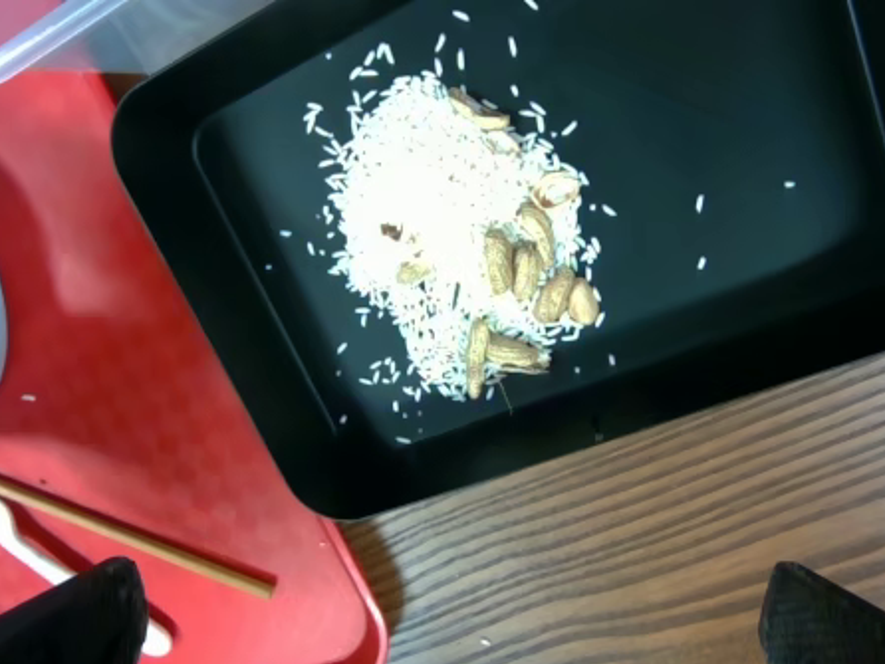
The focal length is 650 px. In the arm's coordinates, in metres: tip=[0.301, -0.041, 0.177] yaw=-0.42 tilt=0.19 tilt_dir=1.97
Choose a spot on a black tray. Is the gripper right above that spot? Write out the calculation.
Black tray: pixel (733, 98)
Spot straight below the gripper: (515, 311)
Gap right in the picture ~ 0.076 m
Gap up in the picture ~ 0.082 m
Picture right, in the arm's axes = (cos(yaw), sin(yaw)) = (cos(-0.42), sin(-0.42)) = (0.913, -0.408)
Picture up, in the arm's axes = (-sin(yaw), cos(yaw)) = (0.408, 0.913)
Move = gap right * picture right + gap up * picture up = 0.076 * (0.913, -0.408) + 0.082 * (0.408, 0.913) = (0.103, 0.044) m
Goal = tip + move = (0.301, -0.041) + (0.103, 0.044) = (0.404, 0.003) m
Length of the move = sqrt(0.103**2 + 0.044**2) = 0.112 m
Lined up (within 0.02 m)? 0.112 >= 0.02, so no
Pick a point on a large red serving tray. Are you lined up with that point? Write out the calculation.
Large red serving tray: pixel (133, 439)
Spot straight below the gripper: (515, 311)
Gap right in the picture ~ -0.190 m
Gap up in the picture ~ -0.076 m
Picture right, in the arm's axes = (cos(yaw), sin(yaw)) = (cos(-0.42), sin(-0.42)) = (0.913, -0.408)
Picture up, in the arm's axes = (-sin(yaw), cos(yaw)) = (0.408, 0.913)
Move = gap right * picture right + gap up * picture up = -0.190 * (0.913, -0.408) + (-0.076) * (0.408, 0.913) = (-0.204, 0.008) m
Goal = tip + move = (0.301, -0.041) + (-0.204, 0.008) = (0.097, -0.033) m
Length of the move = sqrt((-0.204)**2 + 0.008**2) = 0.204 m
Lined up (within 0.02 m)? 0.204 >= 0.02, so no
